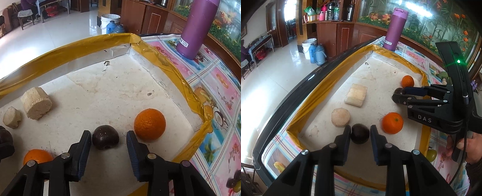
how far is the spot at pixel (201, 72) from the tray at (89, 42) in real life Answer: 0.268 metres
Range to the spot at pixel (201, 72)? Answer: 0.242 metres
In the actual world, the spot at pixel (88, 119) is how far from the spot at pixel (76, 107)? Answer: 0.024 metres
